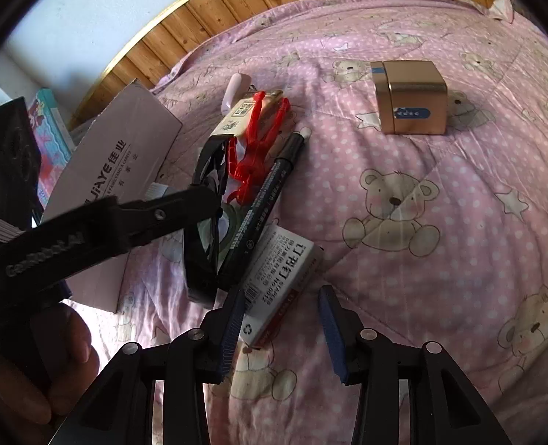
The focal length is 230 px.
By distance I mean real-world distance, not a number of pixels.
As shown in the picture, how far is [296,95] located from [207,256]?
19.7 cm

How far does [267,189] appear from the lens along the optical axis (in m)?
0.153

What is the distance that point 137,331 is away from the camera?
17.7 centimetres

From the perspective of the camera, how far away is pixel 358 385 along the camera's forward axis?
88 millimetres

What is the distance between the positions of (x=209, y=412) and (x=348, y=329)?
115 mm

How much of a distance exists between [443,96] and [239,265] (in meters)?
0.175

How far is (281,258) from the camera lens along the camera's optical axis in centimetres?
13.0

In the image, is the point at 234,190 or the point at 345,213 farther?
the point at 234,190

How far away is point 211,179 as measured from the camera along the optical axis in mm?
139

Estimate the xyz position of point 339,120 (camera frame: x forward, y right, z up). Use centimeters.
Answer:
(17.8, 5.7, 9.0)

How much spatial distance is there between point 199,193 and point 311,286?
82 millimetres

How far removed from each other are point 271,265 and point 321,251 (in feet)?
0.100

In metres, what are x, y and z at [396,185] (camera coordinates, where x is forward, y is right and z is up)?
(0.130, 0.079, 0.025)

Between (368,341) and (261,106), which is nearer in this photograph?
(368,341)

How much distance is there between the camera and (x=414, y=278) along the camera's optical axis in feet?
0.333

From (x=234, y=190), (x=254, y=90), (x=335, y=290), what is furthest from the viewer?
(x=254, y=90)

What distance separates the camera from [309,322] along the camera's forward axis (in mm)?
118

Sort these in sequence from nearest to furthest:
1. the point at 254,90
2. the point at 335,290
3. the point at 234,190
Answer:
1. the point at 335,290
2. the point at 234,190
3. the point at 254,90

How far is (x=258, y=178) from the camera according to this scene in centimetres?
17.3

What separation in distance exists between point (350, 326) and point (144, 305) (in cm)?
19.8

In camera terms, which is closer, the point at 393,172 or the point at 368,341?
the point at 368,341

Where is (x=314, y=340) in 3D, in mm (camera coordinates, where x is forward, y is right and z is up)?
(112, 22, -65)

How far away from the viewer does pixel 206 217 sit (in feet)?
0.322
